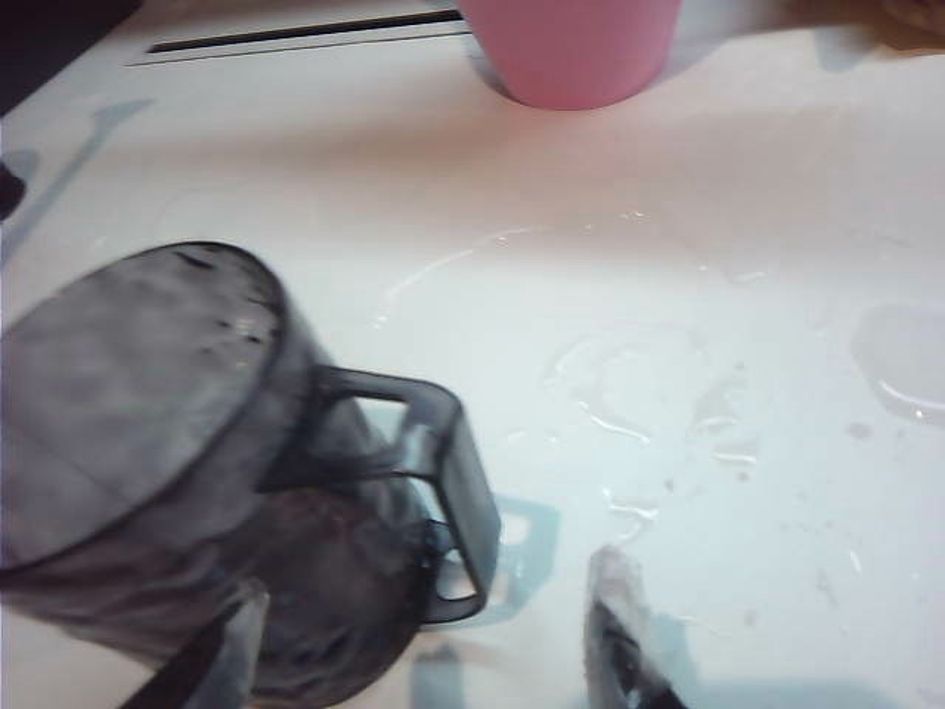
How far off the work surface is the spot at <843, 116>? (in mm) 0
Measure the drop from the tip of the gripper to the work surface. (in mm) 81
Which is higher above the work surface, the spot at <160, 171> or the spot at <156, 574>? spot at <156, 574>
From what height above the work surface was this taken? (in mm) 172
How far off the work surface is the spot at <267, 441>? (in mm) 88
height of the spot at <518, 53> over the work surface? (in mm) 31
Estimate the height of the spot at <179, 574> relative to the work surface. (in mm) 80
